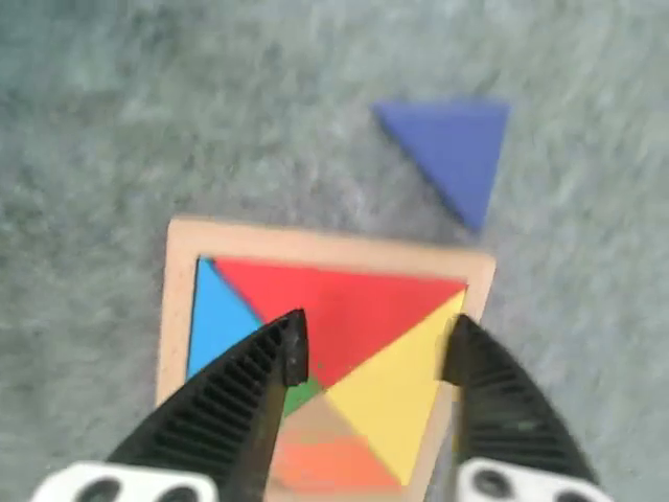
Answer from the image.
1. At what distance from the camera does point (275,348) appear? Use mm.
Around 115mm.
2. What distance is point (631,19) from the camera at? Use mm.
Around 188mm.
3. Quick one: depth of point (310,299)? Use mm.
Around 185mm.
